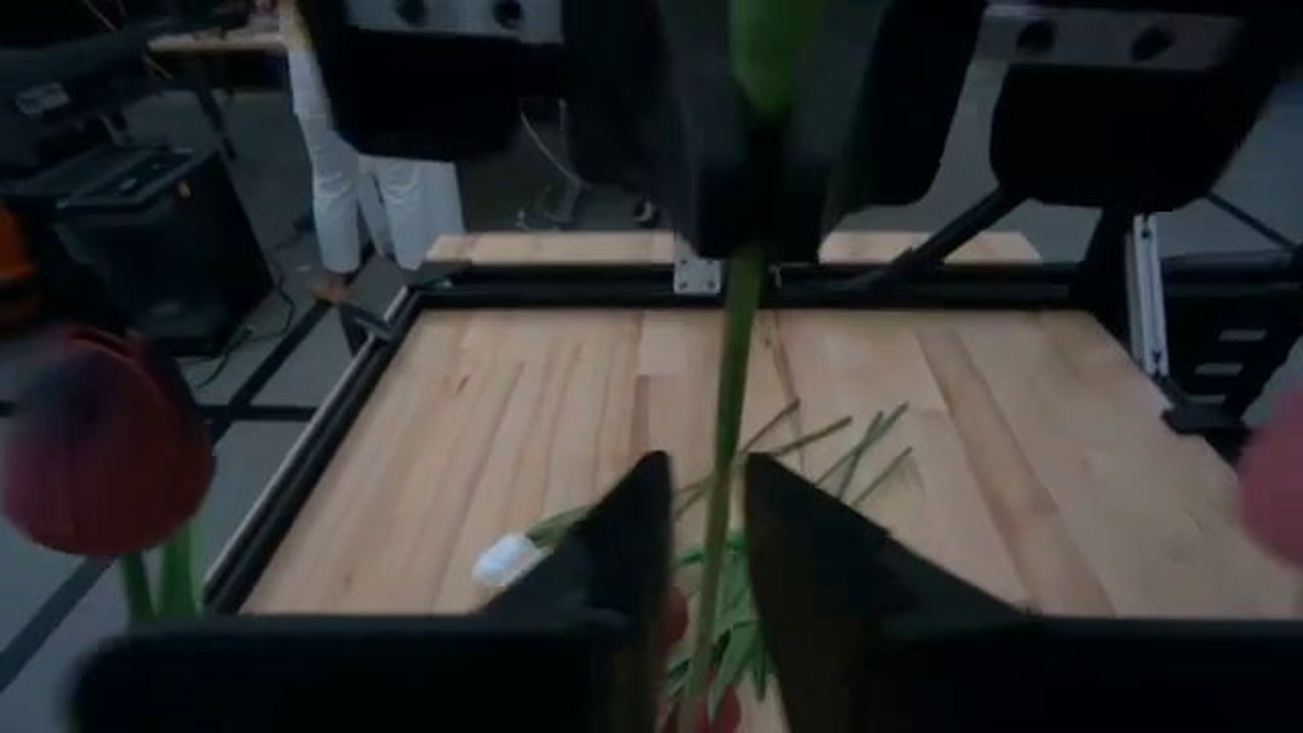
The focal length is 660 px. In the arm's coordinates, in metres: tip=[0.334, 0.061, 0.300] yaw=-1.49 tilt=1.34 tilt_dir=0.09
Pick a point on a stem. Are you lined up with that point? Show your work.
Stem: at (748, 261)
Going straight down, the gripper lands at: (716, 487)
Error right in the image ≈ 0.004 m
Error up in the image ≈ -0.005 m (measured in the arm's xy plane; from this camera angle, the point appears above the landing spot)
Image right, in the arm's axes = (cos(yaw), sin(yaw)) = (cos(-1.49), sin(-1.49)) = (0.081, -0.997)
Image up, in the arm's axes = (-sin(yaw), cos(yaw)) = (0.997, 0.081)
Move = error right · image right + error up · image up = 0.004 · (0.081, -0.997) + (-0.005) · (0.997, 0.081) = (-0.005, -0.004) m
Target = tip + move = (0.334, 0.061) + (-0.005, -0.004) = (0.329, 0.057) m
Length of the move = √((-0.005)² + (-0.004)²) = 0.006 m
Lined up (within 0.02 m)? 0.006 < 0.02, so yes
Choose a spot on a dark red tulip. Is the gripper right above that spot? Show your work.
Dark red tulip: at (106, 448)
Going straight down, the gripper lands at: (716, 487)
Error right in the image ≈ -0.112 m
Error up in the image ≈ 0.013 m
Image right, in the arm's axes = (cos(yaw), sin(yaw)) = (cos(-1.49), sin(-1.49)) = (0.081, -0.997)
Image up, in the arm's axes = (-sin(yaw), cos(yaw)) = (0.997, 0.081)
Move = error right · image right + error up · image up = -0.112 · (0.081, -0.997) + 0.013 · (0.997, 0.081) = (0.004, 0.113) m
Target = tip + move = (0.334, 0.061) + (0.004, 0.113) = (0.338, 0.174) m
Length of the move = √(0.004² + 0.113²) = 0.113 m
Lined up (within 0.02 m)? 0.113 ≥ 0.02, so no
